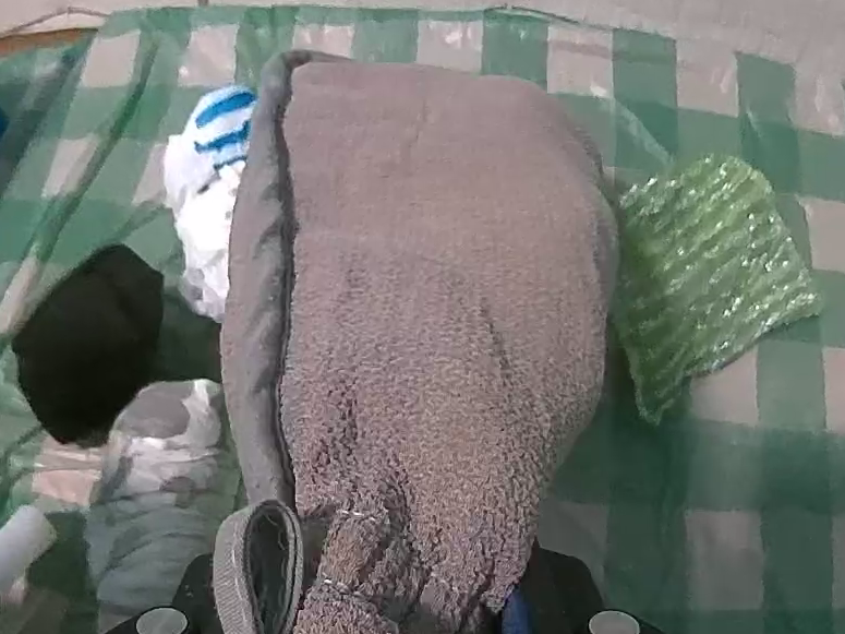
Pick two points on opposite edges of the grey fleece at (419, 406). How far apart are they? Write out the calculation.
Actual span ≈ 5.7 cm
Edges: (277, 405), (593, 409)
Span in pixels = √((593 - 277)² + (409 - 405)²) = 316 px
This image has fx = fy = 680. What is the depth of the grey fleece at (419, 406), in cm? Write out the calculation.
Depth = focal length × actual span / span in pixels = 680 × 5.7 / 316 = 12.3 cm
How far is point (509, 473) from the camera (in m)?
0.105
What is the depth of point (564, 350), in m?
0.124
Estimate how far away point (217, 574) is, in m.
0.085
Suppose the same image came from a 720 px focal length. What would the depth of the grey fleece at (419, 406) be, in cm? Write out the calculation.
Depth = focal length × actual span / span in pixels = 720 × 5.7 / 316 = 13.0 cm
